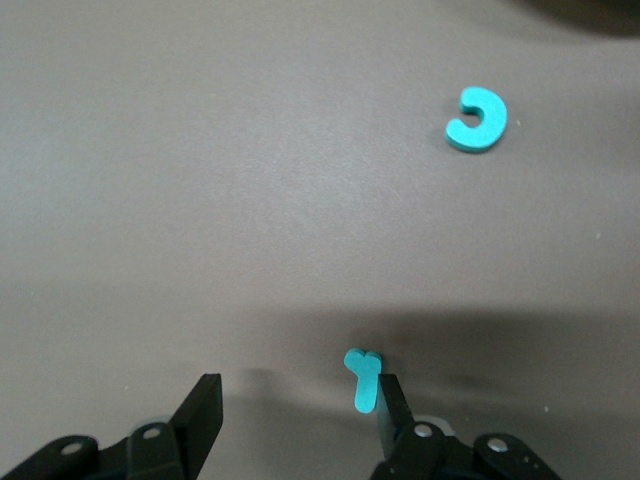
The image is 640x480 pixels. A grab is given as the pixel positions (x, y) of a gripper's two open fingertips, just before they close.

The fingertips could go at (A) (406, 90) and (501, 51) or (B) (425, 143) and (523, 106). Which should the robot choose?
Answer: B

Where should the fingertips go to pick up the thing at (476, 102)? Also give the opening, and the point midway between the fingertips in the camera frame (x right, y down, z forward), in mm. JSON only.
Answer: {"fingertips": [[431, 95], [521, 152]], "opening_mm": 45, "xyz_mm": [65, -52, 164]}

